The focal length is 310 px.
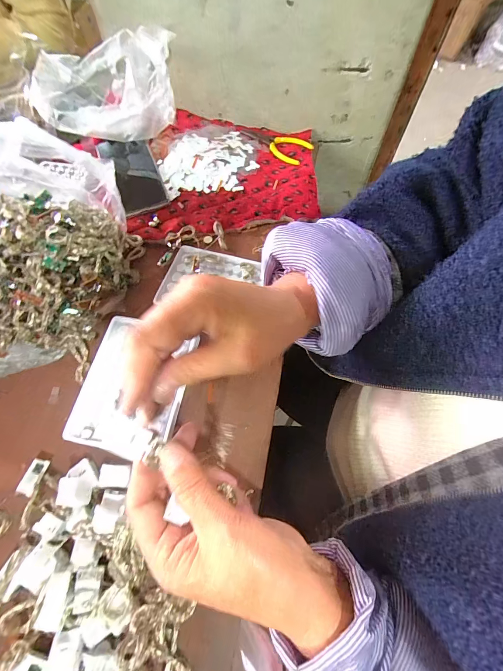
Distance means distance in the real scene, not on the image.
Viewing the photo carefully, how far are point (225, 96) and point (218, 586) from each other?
61.6 cm

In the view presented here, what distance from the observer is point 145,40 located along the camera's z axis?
1.412 feet

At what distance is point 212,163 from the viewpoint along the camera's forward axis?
474mm

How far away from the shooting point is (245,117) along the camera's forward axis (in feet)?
1.725

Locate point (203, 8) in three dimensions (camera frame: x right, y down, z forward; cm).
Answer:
(-6.6, -44.4, 42.3)

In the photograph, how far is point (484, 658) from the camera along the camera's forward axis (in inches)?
5.86

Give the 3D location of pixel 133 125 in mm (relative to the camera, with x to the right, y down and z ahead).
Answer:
(-176, -313, 465)

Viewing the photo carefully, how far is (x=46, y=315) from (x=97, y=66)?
447 millimetres

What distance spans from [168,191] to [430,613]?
1.700 feet

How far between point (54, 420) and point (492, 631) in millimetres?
361

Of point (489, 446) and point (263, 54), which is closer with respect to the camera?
point (489, 446)

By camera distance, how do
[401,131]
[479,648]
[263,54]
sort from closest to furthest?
[479,648], [263,54], [401,131]

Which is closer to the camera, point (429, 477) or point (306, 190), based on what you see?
point (429, 477)

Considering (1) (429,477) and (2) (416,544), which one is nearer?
(2) (416,544)

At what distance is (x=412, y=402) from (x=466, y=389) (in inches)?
2.53

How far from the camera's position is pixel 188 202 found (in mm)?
447

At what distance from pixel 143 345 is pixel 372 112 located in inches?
21.39

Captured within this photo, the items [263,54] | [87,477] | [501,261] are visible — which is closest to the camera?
[501,261]

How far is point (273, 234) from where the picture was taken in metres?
0.270

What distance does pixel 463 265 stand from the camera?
20.4cm

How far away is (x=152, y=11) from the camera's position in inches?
17.38

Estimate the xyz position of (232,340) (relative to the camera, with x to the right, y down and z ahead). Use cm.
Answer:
(-1.2, 0.3, 19.9)

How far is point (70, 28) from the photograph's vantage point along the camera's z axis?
0.780 m
